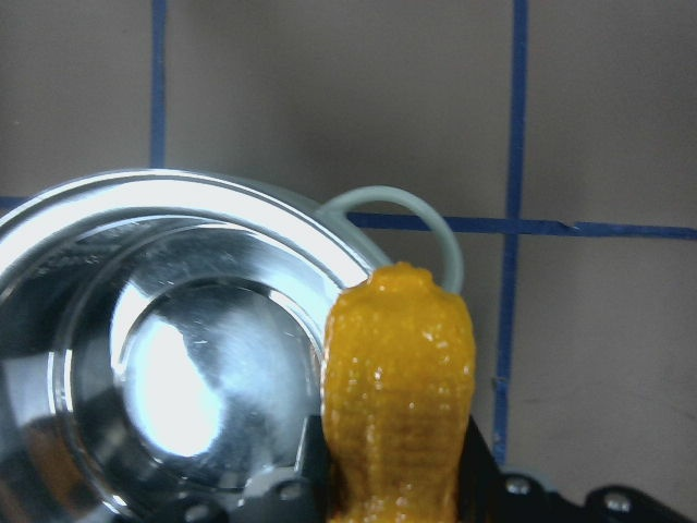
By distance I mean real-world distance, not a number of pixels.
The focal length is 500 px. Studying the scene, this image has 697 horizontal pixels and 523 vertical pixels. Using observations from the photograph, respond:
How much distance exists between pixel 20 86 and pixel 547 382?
406 mm

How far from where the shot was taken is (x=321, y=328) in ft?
0.954

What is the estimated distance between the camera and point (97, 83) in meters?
0.333

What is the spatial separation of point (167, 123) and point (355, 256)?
0.207 meters

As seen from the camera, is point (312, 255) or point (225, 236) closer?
point (312, 255)

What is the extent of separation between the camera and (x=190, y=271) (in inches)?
11.42

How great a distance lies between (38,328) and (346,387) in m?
0.199

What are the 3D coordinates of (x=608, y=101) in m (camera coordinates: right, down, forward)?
(0.165, -0.102, 0.328)

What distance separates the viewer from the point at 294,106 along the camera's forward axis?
1.085ft

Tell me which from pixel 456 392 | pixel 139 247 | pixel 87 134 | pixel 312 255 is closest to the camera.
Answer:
pixel 456 392

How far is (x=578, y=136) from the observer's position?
0.329 meters

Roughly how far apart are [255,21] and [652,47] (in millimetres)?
259

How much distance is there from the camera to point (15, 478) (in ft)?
0.800

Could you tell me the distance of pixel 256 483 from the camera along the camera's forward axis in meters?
0.118

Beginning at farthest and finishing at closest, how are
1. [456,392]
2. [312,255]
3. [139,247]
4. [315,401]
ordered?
1. [315,401]
2. [139,247]
3. [312,255]
4. [456,392]

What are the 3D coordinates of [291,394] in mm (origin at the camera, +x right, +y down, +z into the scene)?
(-38, 82, 301)

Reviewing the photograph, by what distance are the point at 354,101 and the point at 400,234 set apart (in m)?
0.092

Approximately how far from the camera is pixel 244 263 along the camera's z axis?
285 millimetres

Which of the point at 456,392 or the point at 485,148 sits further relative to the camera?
the point at 485,148

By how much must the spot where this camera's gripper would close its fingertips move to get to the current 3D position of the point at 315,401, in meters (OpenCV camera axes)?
(-0.035, 0.026, 0.141)

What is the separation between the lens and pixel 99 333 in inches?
11.29

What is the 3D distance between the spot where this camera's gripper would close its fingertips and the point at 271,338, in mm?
153

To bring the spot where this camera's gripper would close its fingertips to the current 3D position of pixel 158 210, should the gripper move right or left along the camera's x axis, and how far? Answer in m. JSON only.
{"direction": "left", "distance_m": 0.090}

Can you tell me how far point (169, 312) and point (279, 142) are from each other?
5.06 inches

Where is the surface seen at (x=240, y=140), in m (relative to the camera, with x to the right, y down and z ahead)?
(-0.076, -0.078, 0.333)

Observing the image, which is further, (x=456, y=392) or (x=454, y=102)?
(x=454, y=102)

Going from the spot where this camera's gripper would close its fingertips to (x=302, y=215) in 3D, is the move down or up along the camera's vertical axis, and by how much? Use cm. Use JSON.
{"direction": "up", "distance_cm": 7.7}
